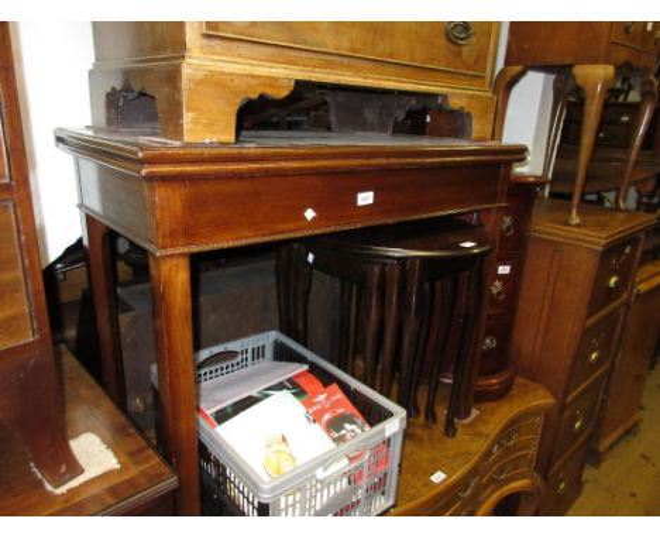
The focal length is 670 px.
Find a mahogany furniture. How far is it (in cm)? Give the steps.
Pixel: (247, 215)
Edge pixels: (95, 282), (522, 147)
Size in the image = sqrt((522 - 95)**2 + (282 - 147)**2) = 448 px
Actual size ~ 91.7 cm
Distance from the camera = focal length * actual size / size in the image = 670 * 91.7 / 448 = 137.1 cm
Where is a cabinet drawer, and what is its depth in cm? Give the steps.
Pixel: (373, 41)
Edge pixels: (203, 30), (488, 50)
Size in the image = sqrt((488 - 203)**2 + (50 - 30)**2) = 286 px
Actual size ~ 66.4 cm
Distance from the camera = focal length * actual size / size in the image = 670 * 66.4 / 286 = 155.6 cm
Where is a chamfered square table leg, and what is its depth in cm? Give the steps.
Pixel: (175, 373)
Edge pixels: (167, 257), (186, 514)
Size in the image = sqrt((186 - 167)**2 + (514 - 257)**2) = 258 px
Actual size ~ 51.9 cm
Distance from the camera = focal length * actual size / size in the image = 670 * 51.9 / 258 = 134.8 cm
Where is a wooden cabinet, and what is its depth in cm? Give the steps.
Pixel: (285, 58)
Edge pixels: (90, 75), (494, 58)
Size in the image = sqrt((494 - 90)**2 + (75 - 58)**2) = 404 px
Actual size ~ 85.0 cm
Distance from the camera = focal length * actual size / size in the image = 670 * 85.0 / 404 = 141.0 cm
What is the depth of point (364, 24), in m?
1.497
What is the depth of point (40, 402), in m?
1.276
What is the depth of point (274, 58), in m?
1.386
